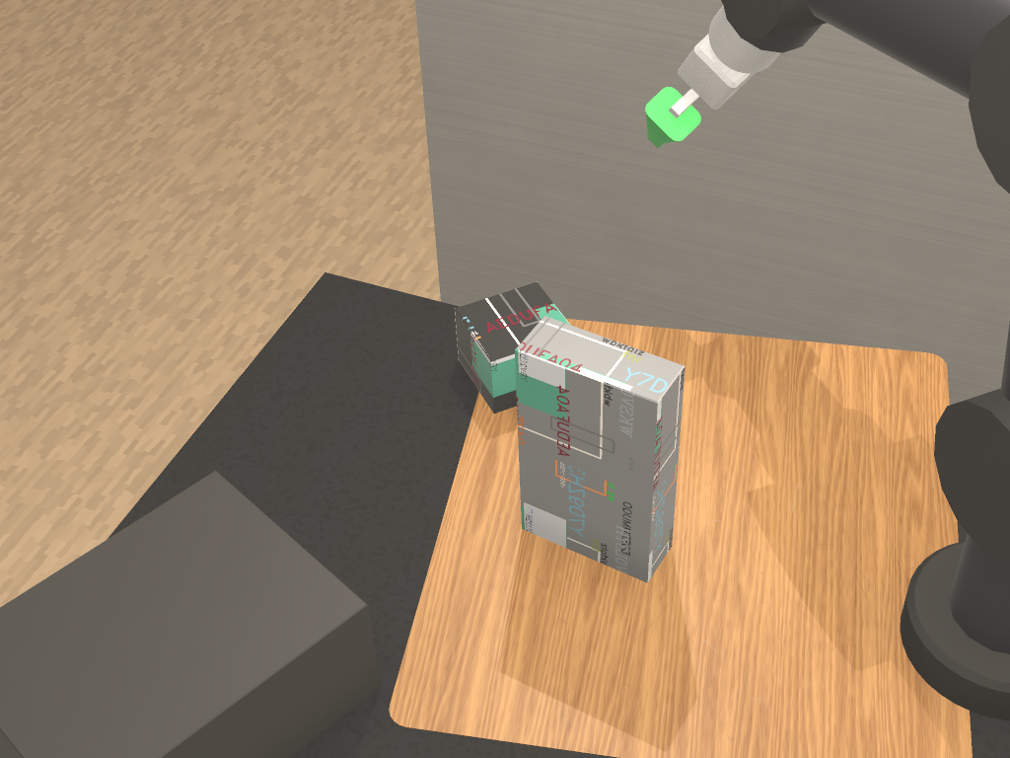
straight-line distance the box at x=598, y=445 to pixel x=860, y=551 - 210 mm
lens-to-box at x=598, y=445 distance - 862 mm
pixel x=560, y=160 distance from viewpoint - 1283 mm
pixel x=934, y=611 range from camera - 856 mm
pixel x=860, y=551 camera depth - 937 mm
